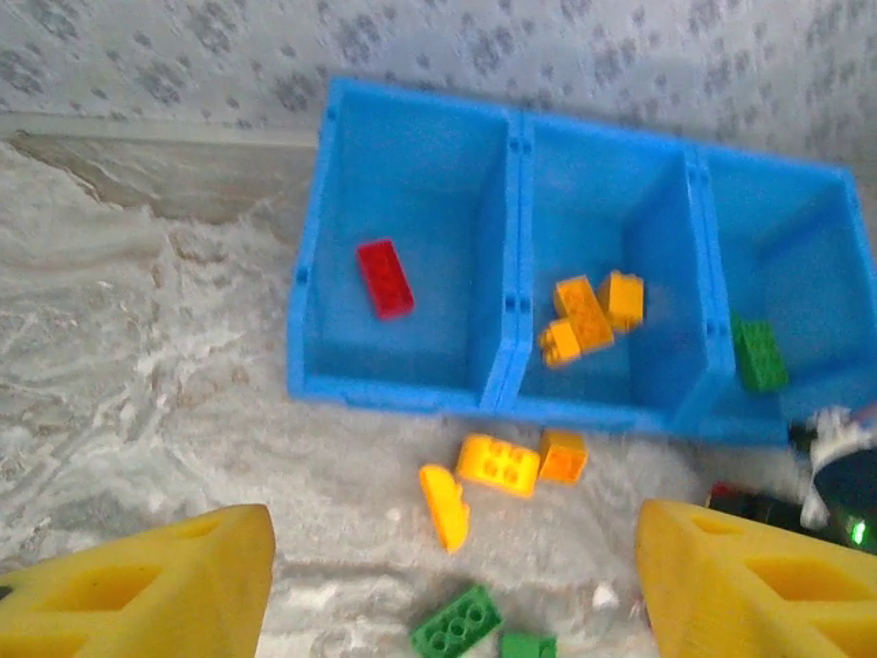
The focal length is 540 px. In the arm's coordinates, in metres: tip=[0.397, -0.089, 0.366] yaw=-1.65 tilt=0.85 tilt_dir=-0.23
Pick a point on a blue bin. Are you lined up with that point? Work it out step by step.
Blue bin: pixel (418, 170)
Going straight down, the gripper lands at: (374, 547)
Error right in the picture ≈ 0.022 m
Error up in the picture ≈ 0.319 m
Picture right, in the arm's axes = (cos(yaw), sin(yaw)) = (cos(-1.65), sin(-1.65)) = (-0.079, -0.997)
Picture up, in the arm's axes = (-sin(yaw), cos(yaw)) = (0.997, -0.079)
Move = error right · picture right + error up · picture up = 0.022 · (-0.079, -0.997) + 0.319 · (0.997, -0.079) = (0.316, -0.047) m
Target = tip + move = (0.397, -0.089) + (0.316, -0.047) = (0.713, -0.136) m
Distance to move = √(0.316² + (-0.047)²) = 0.319 m
Lined up (within 0.02 m)? 0.319 ≥ 0.02, so no
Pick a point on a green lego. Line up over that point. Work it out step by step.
Green lego: pixel (470, 617)
Going straight down, the gripper lands at: (374, 547)
Error right in the picture ≈ 0.071 m
Error up in the picture ≈ -0.048 m
Picture right, in the arm's axes = (cos(yaw), sin(yaw)) = (cos(-1.65), sin(-1.65)) = (-0.079, -0.997)
Picture up, in the arm's axes = (-sin(yaw), cos(yaw)) = (0.997, -0.079)
Move = error right · picture right + error up · picture up = 0.071 · (-0.079, -0.997) + (-0.048) · (0.997, -0.079) = (-0.053, -0.067) m
Target = tip + move = (0.397, -0.089) + (-0.053, -0.067) = (0.344, -0.156) m
Distance to move = √((-0.053)² + (-0.067)²) = 0.085 m
Lined up before the move (within 0.02 m)? 0.085 ≥ 0.02, so no
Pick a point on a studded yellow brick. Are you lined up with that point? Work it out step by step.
Studded yellow brick: pixel (622, 291)
Going straight down, the gripper lands at: (374, 547)
Error right in the picture ≈ 0.209 m
Error up in the picture ≈ 0.213 m
Picture right, in the arm's axes = (cos(yaw), sin(yaw)) = (cos(-1.65), sin(-1.65)) = (-0.079, -0.997)
Picture up, in the arm's axes = (-sin(yaw), cos(yaw)) = (0.997, -0.079)
Move = error right · picture right + error up · picture up = 0.209 · (-0.079, -0.997) + 0.213 · (0.997, -0.079) = (0.196, -0.225) m
Target = tip + move = (0.397, -0.089) + (0.196, -0.225) = (0.593, -0.314) m
Distance to move = √(0.196² + (-0.225)²) = 0.298 m
Lined up (within 0.02 m)? 0.298 ≥ 0.02, so no
